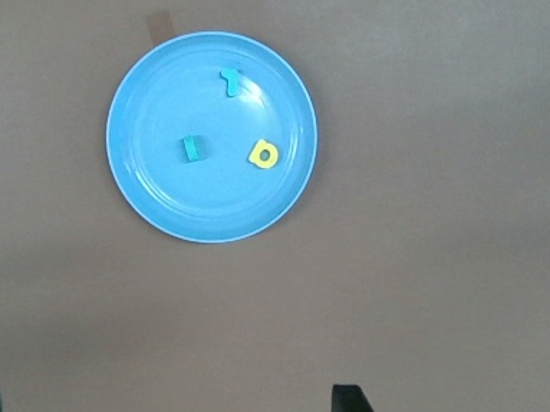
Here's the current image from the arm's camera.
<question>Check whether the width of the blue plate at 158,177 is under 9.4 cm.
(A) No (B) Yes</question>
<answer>(A)</answer>
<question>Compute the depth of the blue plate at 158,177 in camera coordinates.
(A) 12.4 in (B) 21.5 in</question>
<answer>(B)</answer>
